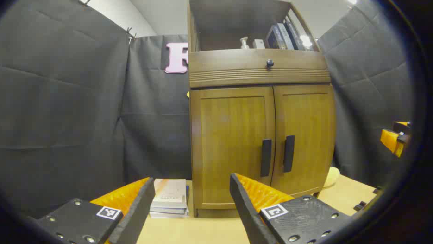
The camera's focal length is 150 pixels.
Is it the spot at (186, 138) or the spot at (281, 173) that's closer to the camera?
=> spot at (281, 173)
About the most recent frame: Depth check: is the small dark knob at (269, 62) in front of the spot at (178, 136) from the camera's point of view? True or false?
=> true
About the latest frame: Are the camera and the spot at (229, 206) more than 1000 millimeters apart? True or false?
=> false
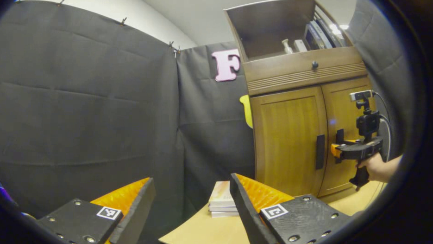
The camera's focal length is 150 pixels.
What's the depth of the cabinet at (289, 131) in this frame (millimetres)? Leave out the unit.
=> 540
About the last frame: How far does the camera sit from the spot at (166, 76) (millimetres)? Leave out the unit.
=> 1188
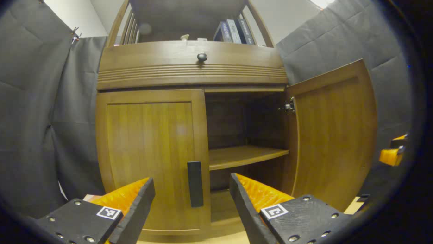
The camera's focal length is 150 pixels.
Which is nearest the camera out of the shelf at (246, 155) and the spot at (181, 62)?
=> spot at (181, 62)
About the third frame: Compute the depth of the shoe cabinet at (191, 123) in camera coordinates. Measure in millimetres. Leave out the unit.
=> 356
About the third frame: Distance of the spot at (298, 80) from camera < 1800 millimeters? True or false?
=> true
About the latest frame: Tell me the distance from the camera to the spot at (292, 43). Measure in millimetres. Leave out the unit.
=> 1180
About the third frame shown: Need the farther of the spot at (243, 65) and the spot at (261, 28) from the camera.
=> spot at (261, 28)
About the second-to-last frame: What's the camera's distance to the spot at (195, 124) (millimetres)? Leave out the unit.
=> 1253
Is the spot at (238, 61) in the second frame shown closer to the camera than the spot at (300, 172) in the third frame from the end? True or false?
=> false
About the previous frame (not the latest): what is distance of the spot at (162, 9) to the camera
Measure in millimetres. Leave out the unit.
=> 1646
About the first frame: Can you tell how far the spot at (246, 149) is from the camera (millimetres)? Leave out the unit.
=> 519
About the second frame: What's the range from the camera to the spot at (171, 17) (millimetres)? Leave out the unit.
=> 1905
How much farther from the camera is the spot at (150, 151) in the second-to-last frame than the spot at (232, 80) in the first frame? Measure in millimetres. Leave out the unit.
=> 380
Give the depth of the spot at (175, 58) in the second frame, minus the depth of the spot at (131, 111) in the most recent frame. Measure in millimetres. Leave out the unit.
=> 1049
